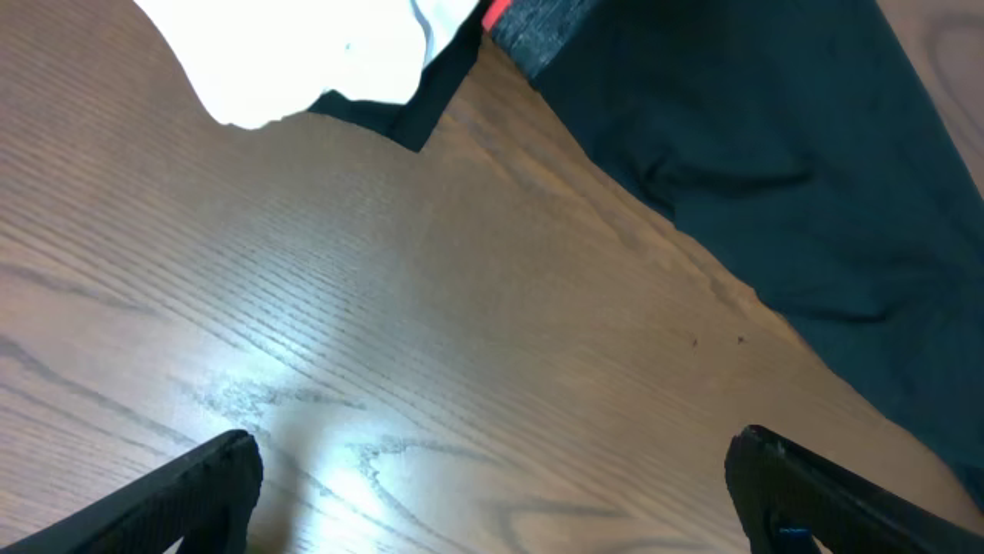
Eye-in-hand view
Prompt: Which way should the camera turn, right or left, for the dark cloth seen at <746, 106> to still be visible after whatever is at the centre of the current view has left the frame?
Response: Right.

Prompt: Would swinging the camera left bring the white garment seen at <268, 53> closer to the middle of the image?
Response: Yes.

